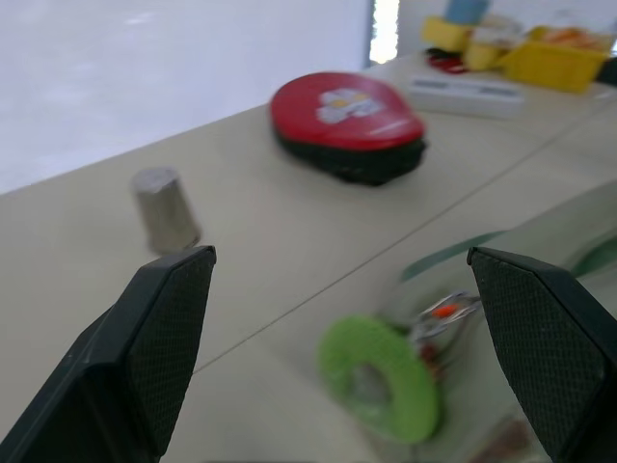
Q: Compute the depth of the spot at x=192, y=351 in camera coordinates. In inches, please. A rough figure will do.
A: It's about 3 inches away.
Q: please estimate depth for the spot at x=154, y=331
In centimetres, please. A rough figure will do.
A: 7 centimetres.
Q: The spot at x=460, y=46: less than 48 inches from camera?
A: Yes.
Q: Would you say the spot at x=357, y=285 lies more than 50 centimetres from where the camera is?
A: No.
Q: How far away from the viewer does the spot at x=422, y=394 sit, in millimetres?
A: Close to 203 millimetres.
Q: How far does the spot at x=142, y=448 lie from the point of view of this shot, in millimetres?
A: 67 millimetres or so.
